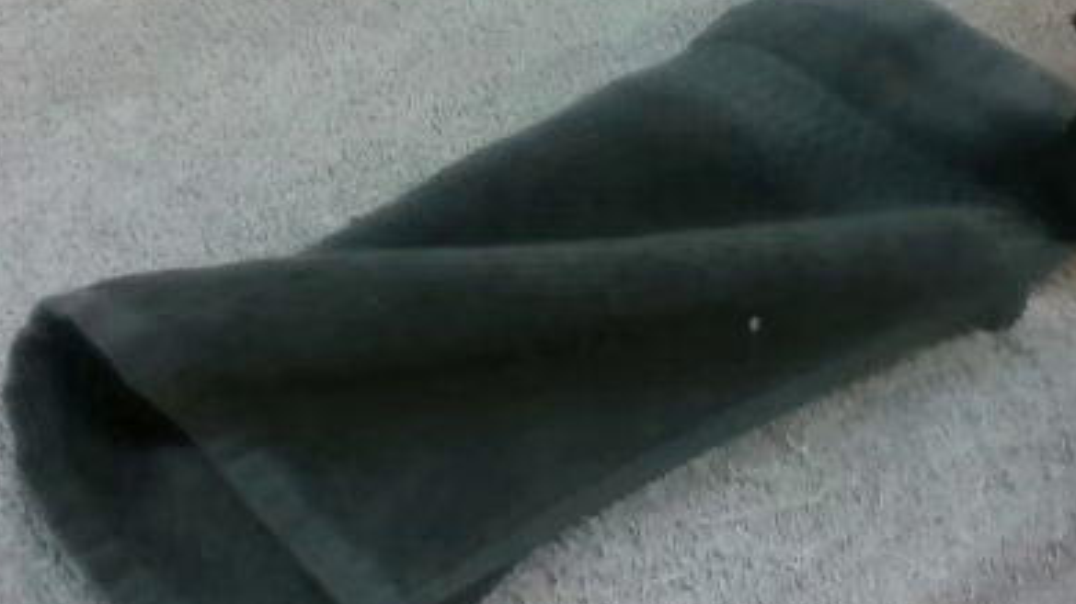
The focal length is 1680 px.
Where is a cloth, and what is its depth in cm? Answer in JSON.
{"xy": [291, 453], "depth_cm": 41.7}
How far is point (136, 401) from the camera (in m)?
0.413
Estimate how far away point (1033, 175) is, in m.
0.488
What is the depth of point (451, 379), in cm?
43.1
